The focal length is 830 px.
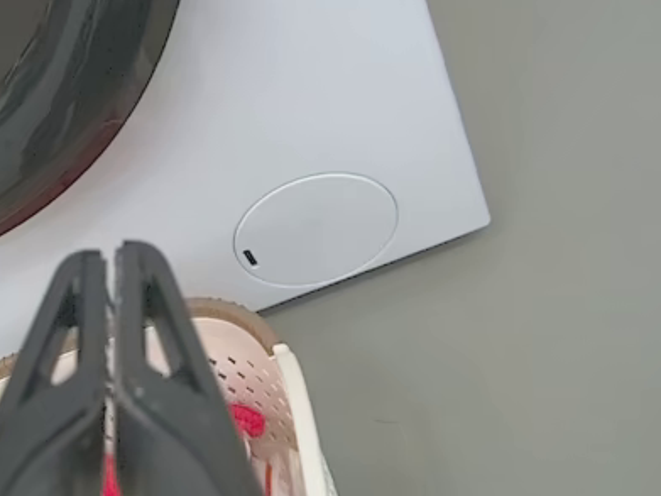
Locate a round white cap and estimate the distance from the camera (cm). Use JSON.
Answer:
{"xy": [315, 227], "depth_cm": 60.4}

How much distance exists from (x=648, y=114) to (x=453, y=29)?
7.63 inches

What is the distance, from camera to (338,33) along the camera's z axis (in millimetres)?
491

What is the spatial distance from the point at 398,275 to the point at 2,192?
1.033 ft

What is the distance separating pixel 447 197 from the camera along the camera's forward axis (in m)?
0.623

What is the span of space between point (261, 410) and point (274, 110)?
0.600 feet

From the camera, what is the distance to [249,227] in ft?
1.921

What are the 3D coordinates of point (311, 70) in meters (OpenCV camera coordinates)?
(-0.011, -0.106, 0.506)

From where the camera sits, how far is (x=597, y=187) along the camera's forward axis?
64.6 cm

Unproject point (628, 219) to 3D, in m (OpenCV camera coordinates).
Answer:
(0.191, -0.021, 0.624)

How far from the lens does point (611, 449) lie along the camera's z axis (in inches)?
21.07

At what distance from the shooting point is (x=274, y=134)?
0.533 meters

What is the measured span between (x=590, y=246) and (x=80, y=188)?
0.343 metres

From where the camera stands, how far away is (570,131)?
0.684 m

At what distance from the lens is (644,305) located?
58.3cm
